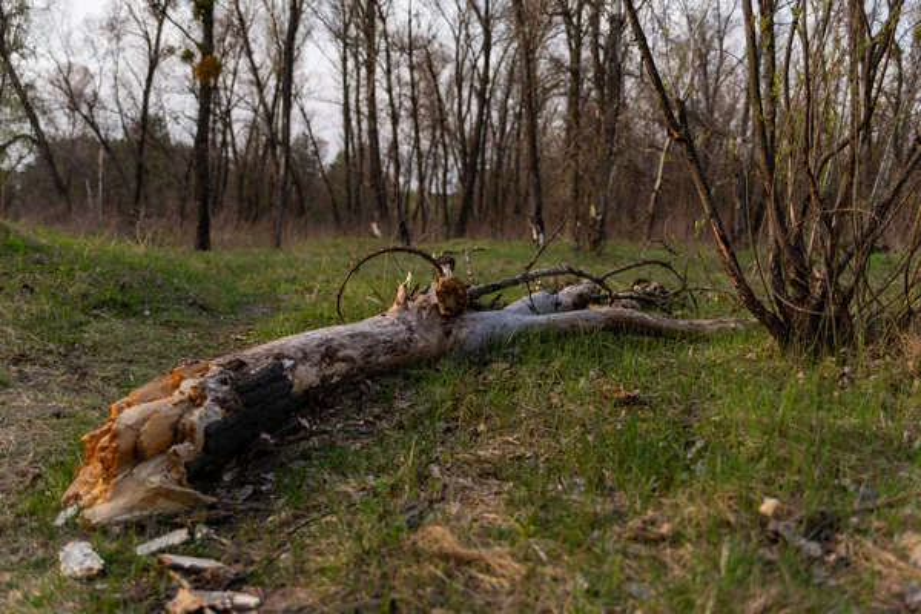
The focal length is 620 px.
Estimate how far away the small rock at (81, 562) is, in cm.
229.5
